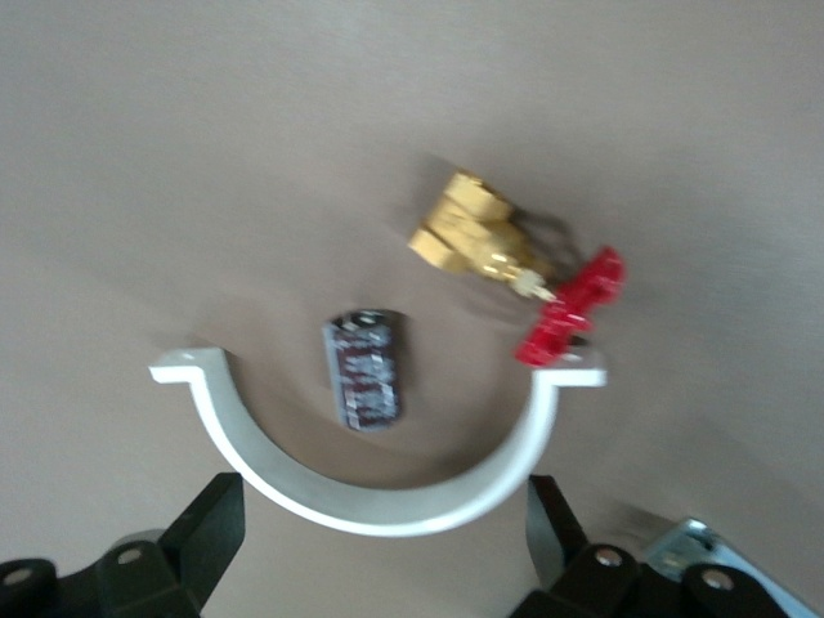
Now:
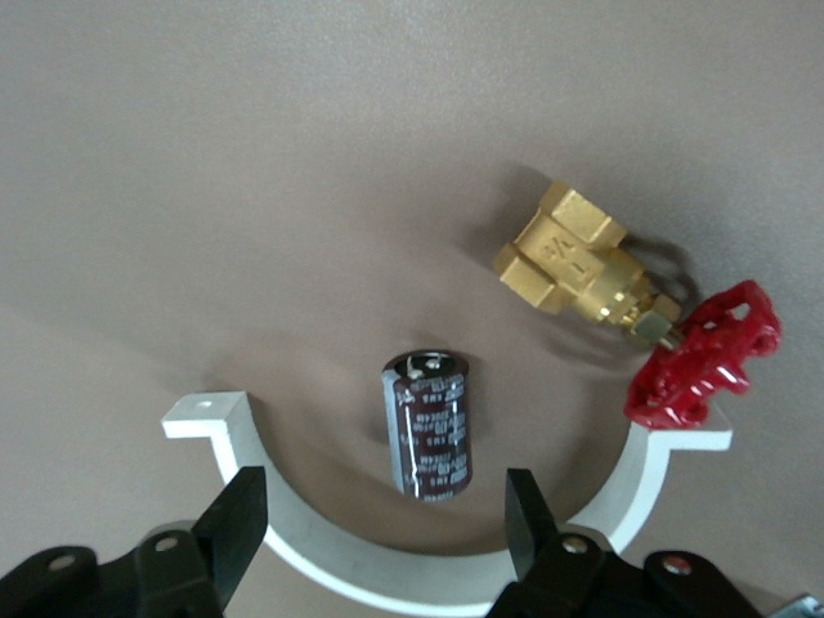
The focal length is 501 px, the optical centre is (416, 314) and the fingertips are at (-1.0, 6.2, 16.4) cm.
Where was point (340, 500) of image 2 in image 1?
[301, 440]
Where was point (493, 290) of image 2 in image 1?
[416, 258]
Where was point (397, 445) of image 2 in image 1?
[336, 385]
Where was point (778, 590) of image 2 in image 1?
[668, 515]
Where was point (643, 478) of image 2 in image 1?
[536, 411]
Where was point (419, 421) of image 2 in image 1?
[350, 363]
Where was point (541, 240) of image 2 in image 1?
[440, 213]
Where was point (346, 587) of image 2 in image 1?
[306, 511]
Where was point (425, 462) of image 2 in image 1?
[358, 398]
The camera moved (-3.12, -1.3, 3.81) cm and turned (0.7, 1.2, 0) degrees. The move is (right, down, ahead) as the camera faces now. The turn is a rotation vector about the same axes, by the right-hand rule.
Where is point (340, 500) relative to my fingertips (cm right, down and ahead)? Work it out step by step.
Same point in image 1: (301, 440)
Lens distortion: small
Corrected for the turn = (301, 440) rotated by (-0.7, -1.2, 0) degrees = (290, 447)
Parallax in y = 447 - 500 = -53 px
Pixels from centre = 447 - 314 = 133 px
Depth = (focal length * move down - pixels from centre * move ahead) / parallax = (501 * (-1.3) - 133 * 3.81) / (-53) = (-651.3 - 506.73) / (-53) = -1158.03 / (-53) = 21.8 cm
Right of the camera = (x - centre x) * depth / focal length = (340 - 416) * 21.8 / 501 = -3.3 cm
Down from the camera = (y - centre y) * depth / focal length = (500 - 314) * 21.8 / 501 = 8.1 cm
Offset = (right, down, depth) - fingertips = (-3.3, 8.1, 21.8) - (-1.0, 6.2, 16.4) = (-2.3, 1.9, 5.4) cm
Is that point where the fingertips would close? no
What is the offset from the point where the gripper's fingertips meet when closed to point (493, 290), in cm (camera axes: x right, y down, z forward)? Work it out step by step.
Same point in image 1: (416, 258)
Lens distortion: small
Corrected for the turn = (416, 258) rotated by (-0.7, -1.2, 0) degrees = (406, 264)
Parallax in x = 406 - 493 = -87 px
Pixels from centre = 406 - 416 = -10 px
Depth = (focal length * move right - pixels from centre * move ahead) / parallax = (501 * (-3.12) - (-10) * 3.81) / (-87) = (-1563.12 - (-38.1)) / (-87) = -1525.02 / (-87) = 17.5 cm
Right of the camera = (x - centre x) * depth / focal length = (493 - 416) * 17.5 / 501 = 2.7 cm
Down from the camera = (y - centre y) * depth / focal length = (290 - 314) * 17.5 / 501 = -0.8 cm
Offset = (right, down, depth) - fingertips = (2.7, -0.8, 17.5) - (-1.0, 6.2, 16.4) = (3.7, -7.0, 1.1) cm
Is that point where the fingertips would close? no
